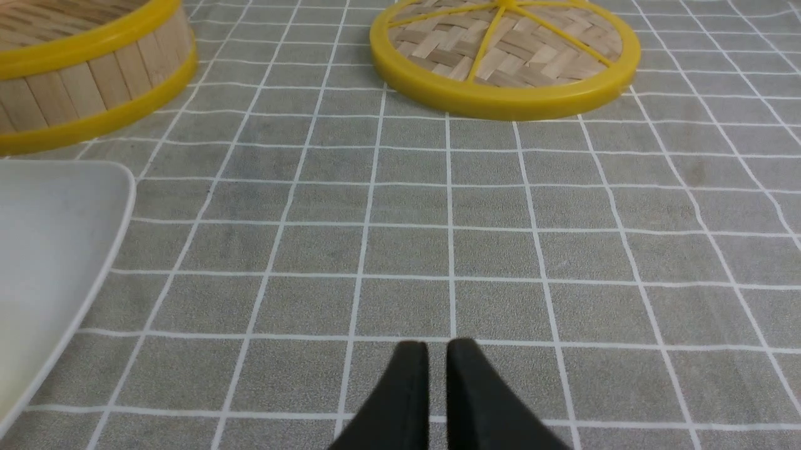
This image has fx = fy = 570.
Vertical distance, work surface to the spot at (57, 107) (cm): 3
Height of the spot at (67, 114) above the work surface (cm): 2
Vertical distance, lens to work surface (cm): 22
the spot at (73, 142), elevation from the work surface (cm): 0
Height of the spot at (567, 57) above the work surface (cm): 2
